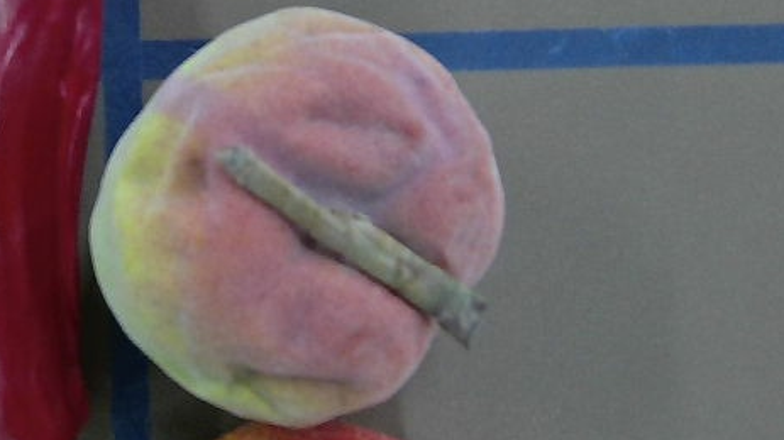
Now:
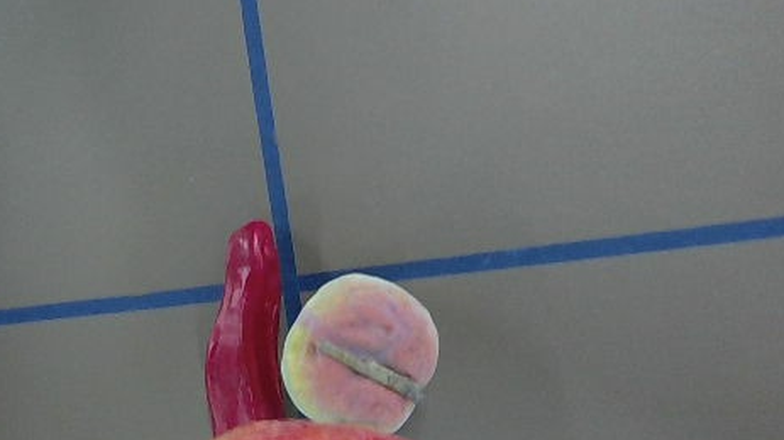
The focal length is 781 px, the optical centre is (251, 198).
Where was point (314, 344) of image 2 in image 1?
[201, 158]
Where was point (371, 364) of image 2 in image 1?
[358, 226]
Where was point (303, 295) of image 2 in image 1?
[155, 79]
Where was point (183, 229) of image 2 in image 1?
out of view
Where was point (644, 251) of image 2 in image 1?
out of view
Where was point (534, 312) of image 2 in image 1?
[637, 163]
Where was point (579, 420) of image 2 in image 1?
[693, 388]
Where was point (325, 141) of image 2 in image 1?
out of view
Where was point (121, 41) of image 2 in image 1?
out of view
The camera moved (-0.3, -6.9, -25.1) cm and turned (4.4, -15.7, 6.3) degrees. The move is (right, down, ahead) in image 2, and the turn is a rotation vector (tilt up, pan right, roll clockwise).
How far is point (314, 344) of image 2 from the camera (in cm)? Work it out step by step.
Same point in image 1: (201, 158)
Lens distortion: small
With the camera's turn undone = (201, 158) rotated by (-4.4, 15.7, -6.3) degrees = (416, 212)
Shift in y = 212 − 344 = -132 px
Pixels from centre = 212 − 198 = 14 px
Depth = (focal length × move down − pixels from centre × move ahead) / shift = (781 × (-6.9) − 14 × (-25.1)) / (-132) = (-5388.9 − (-351.4)) / (-132) = -5037.5 / (-132) = 38.2 cm
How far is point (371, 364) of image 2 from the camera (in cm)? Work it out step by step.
Same point in image 1: (358, 226)
Lens distortion: small
With the camera's turn undone = (358, 226) rotated by (-4.4, 15.7, -6.3) degrees = (598, 266)
Shift in x = 598 − 371 = 227 px
Pixels from centre = 598 − 251 = 347 px
Depth = (focal length × move right − pixels from centre × move ahead) / shift = (781 × (-0.3) − 347 × (-25.1)) / 227 = (-234.3 − (-8709.7)) / 227 = 8475.4 / 227 = 37.3 cm
